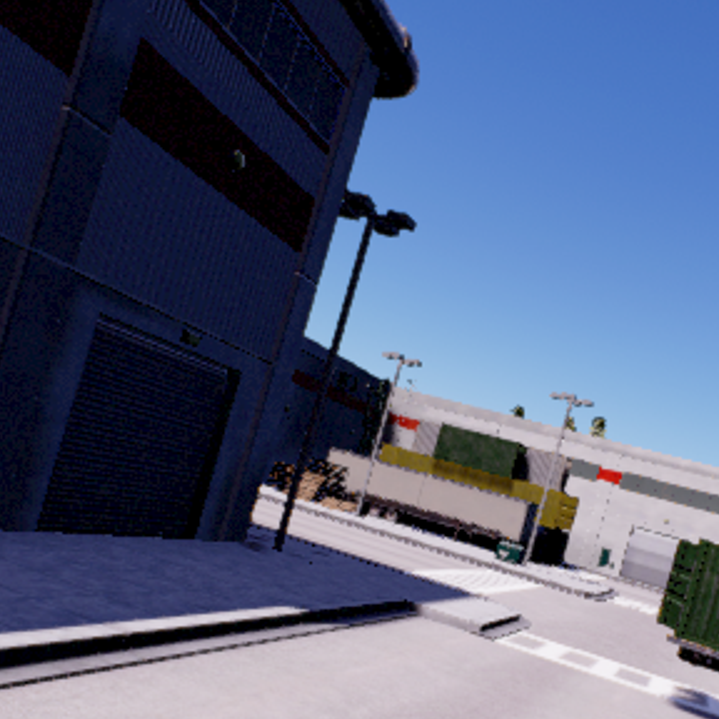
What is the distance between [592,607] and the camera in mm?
32434

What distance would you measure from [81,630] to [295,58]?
15.4 m

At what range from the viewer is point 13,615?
33.2 ft

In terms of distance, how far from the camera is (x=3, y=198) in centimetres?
1483

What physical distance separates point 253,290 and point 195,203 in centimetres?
294

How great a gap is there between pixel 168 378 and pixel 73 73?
21.3 ft

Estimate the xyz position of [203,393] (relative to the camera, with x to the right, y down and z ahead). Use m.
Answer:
(-3.68, 1.01, 20.64)

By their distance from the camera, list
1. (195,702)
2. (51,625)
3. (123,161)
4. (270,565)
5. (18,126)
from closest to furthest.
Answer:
(195,702) → (51,625) → (18,126) → (123,161) → (270,565)

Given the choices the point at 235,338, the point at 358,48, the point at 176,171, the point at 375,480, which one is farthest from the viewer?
the point at 375,480

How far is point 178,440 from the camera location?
2011 centimetres

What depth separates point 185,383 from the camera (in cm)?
2003

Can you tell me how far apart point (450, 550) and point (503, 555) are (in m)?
4.33

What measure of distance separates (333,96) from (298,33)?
2.18m

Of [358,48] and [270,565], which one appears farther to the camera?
[358,48]

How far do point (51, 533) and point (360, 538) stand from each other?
21.7 m

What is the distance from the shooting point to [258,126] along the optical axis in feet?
66.4

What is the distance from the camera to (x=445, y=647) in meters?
15.8

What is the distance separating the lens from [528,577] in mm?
37960

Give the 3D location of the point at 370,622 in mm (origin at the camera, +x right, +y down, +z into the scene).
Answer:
(241, 5609, 16379)

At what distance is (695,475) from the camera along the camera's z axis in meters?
61.7

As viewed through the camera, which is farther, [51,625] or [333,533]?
[333,533]

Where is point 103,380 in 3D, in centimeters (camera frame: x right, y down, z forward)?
(-512, 63, 1777)

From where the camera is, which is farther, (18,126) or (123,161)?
(123,161)
